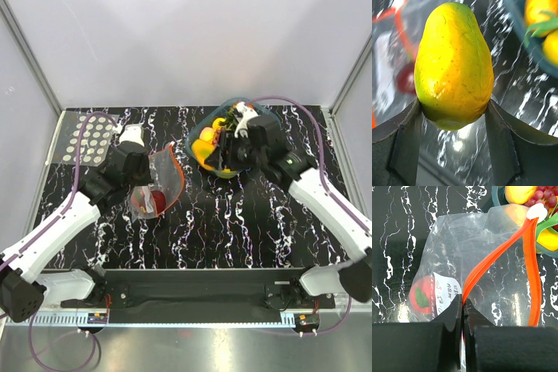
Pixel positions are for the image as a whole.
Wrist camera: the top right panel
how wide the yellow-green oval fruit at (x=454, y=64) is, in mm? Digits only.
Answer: 60
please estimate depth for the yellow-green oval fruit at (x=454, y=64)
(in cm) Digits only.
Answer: 12.0
